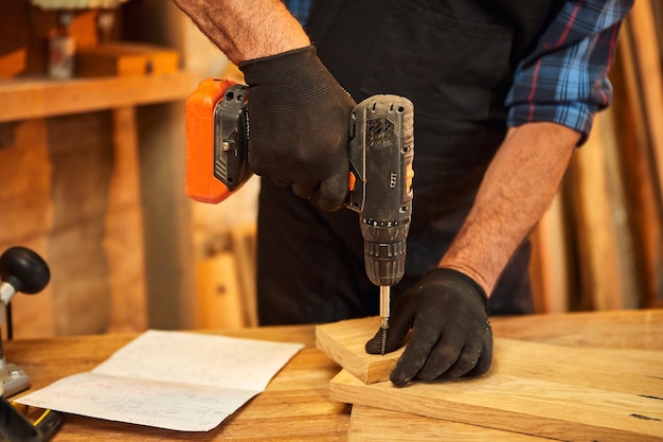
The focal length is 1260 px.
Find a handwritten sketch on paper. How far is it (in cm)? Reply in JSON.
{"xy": [171, 381], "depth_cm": 121.2}
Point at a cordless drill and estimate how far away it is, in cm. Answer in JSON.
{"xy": [364, 155], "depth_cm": 109.3}
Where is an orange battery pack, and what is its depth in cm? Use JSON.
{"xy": [203, 142], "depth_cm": 112.6}
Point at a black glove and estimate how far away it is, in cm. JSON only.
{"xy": [299, 124], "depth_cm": 107.7}
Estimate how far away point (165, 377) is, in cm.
122.0
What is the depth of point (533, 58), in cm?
132.6
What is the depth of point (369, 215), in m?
1.110
